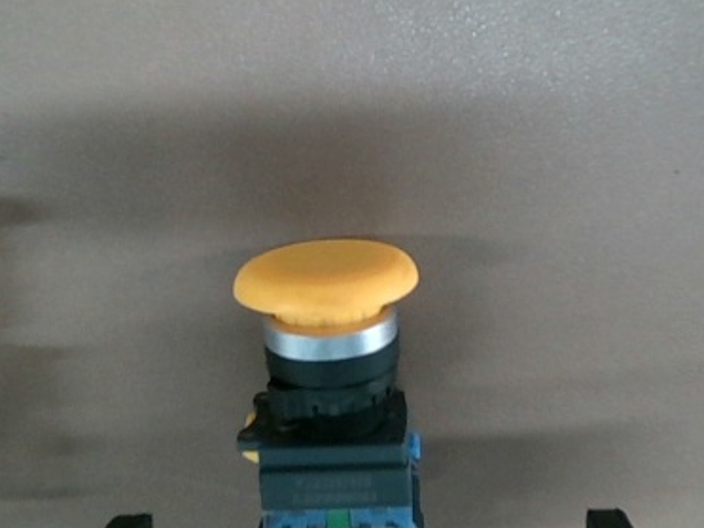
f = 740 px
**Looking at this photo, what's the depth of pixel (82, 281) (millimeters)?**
around 181 mm

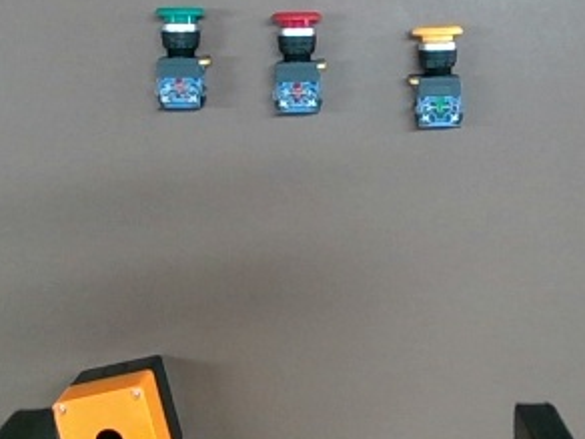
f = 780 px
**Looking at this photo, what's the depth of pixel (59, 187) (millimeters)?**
around 642 mm

